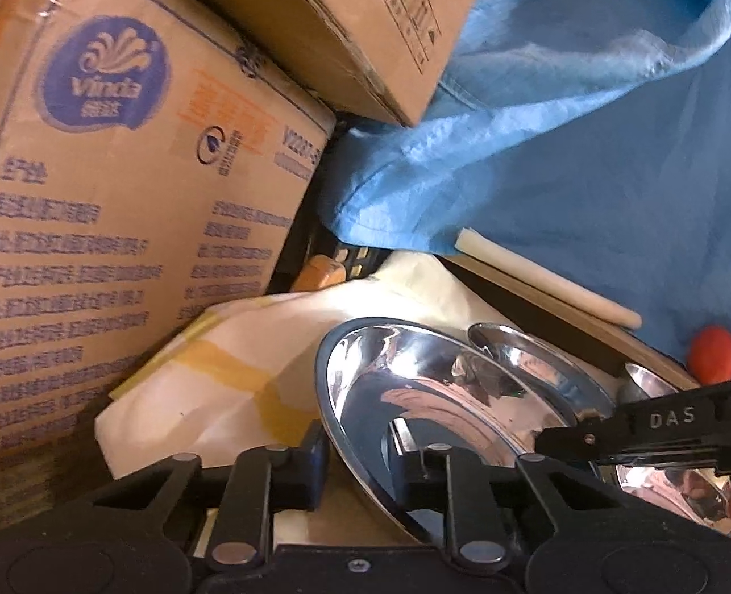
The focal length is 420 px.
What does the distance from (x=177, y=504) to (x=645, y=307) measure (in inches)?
19.66

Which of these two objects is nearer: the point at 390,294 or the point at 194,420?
the point at 194,420

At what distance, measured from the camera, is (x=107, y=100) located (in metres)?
0.098

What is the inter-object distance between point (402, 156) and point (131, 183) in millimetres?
194

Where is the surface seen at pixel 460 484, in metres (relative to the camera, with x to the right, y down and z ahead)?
(0.020, 0.039, 0.081)

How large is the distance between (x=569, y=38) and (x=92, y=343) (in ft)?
1.172

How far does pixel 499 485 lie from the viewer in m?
0.085

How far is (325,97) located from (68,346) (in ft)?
0.573

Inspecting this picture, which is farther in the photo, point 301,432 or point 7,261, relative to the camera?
point 301,432

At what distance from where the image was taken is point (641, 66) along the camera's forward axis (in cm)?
21.4

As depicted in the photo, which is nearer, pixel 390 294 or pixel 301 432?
pixel 301 432

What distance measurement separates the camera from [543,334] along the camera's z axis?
1.421ft

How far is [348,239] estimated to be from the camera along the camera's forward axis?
309 millimetres

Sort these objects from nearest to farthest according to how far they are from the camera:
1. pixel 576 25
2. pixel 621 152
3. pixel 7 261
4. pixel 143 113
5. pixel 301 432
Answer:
pixel 7 261 → pixel 143 113 → pixel 301 432 → pixel 576 25 → pixel 621 152

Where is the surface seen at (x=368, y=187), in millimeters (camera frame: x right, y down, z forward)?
(2, -76, 291)

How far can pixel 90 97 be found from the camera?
9.2 cm

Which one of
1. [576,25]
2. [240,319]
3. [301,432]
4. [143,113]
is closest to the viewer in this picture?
[143,113]

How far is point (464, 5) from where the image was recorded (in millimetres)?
205

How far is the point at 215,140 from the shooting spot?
153 millimetres

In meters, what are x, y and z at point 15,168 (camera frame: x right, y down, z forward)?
(-0.091, -0.036, 0.079)

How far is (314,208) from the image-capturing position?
302 millimetres

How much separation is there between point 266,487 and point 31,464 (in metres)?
0.112

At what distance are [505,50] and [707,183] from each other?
1.062ft
